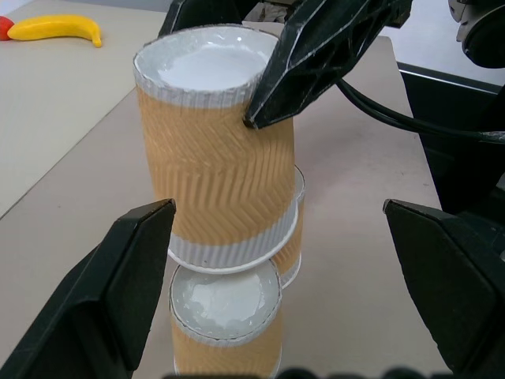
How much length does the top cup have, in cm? 9.8 cm
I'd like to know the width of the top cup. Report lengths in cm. 5.7 cm
